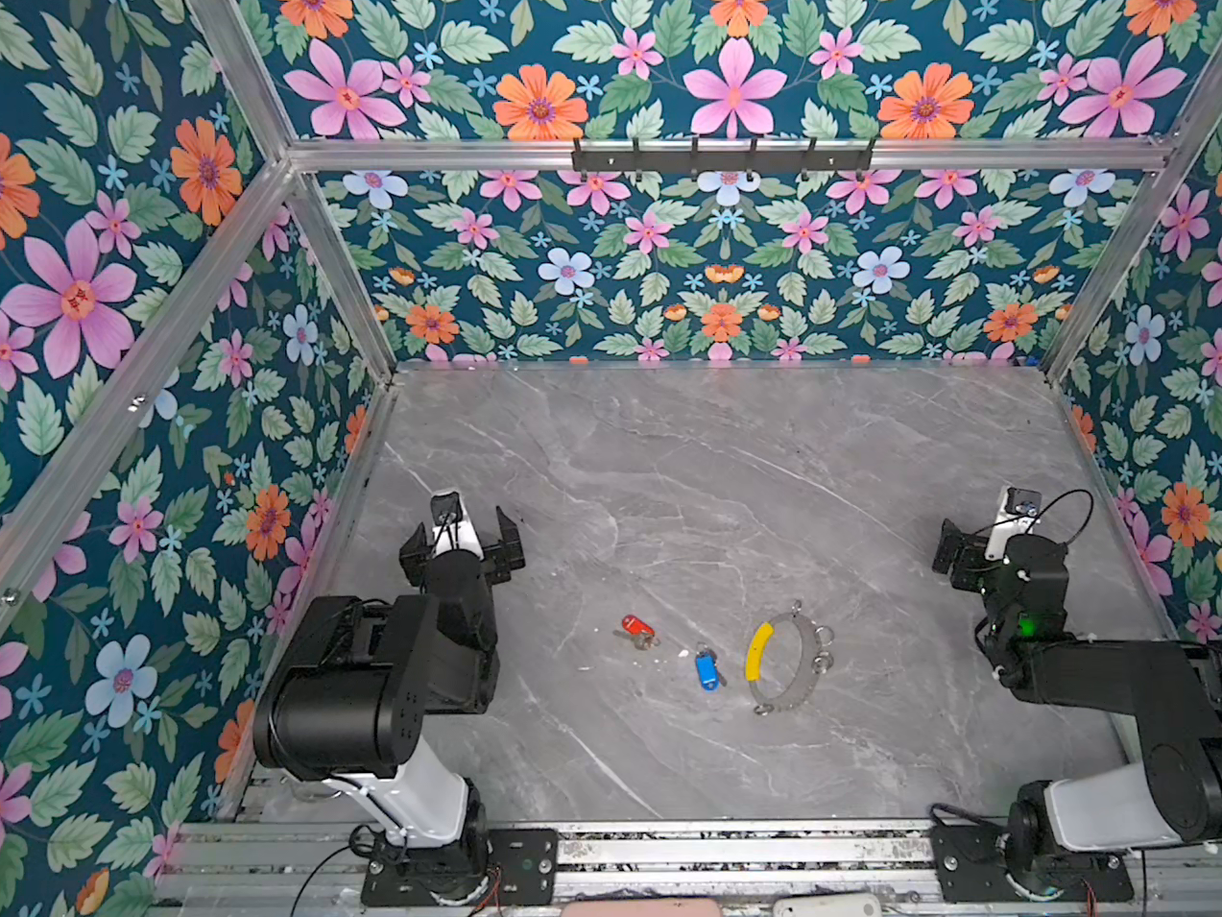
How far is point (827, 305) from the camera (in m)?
1.18
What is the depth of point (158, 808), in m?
0.76
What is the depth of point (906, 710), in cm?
86.8
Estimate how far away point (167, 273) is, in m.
0.77
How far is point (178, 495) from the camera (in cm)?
79.6
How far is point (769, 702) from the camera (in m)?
0.87
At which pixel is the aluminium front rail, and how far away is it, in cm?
(240, 869), 76.4 cm
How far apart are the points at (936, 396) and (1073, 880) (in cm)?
71.0
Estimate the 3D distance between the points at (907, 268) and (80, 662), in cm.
113.8
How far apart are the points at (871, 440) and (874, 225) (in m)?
0.34
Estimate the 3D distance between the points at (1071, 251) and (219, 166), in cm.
118.9
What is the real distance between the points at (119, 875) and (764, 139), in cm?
110.4
